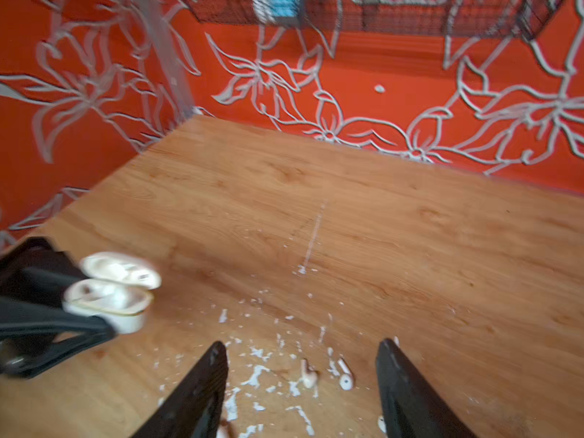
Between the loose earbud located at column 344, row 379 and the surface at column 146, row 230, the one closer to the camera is the loose earbud located at column 344, row 379.
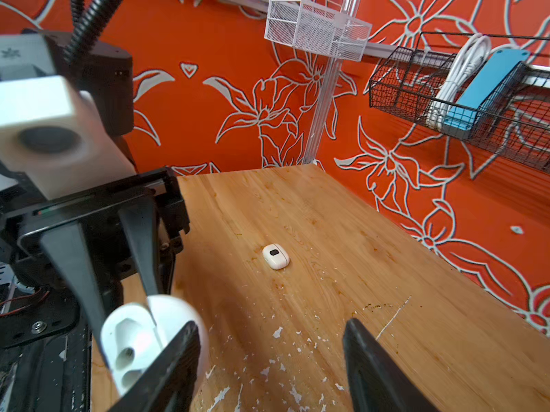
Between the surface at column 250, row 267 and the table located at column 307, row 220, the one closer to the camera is the surface at column 250, row 267.
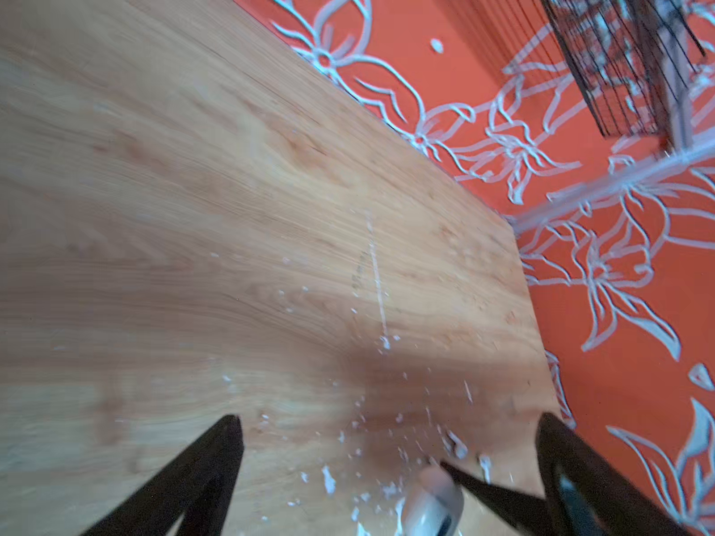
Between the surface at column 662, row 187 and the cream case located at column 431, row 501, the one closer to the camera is the cream case located at column 431, row 501.
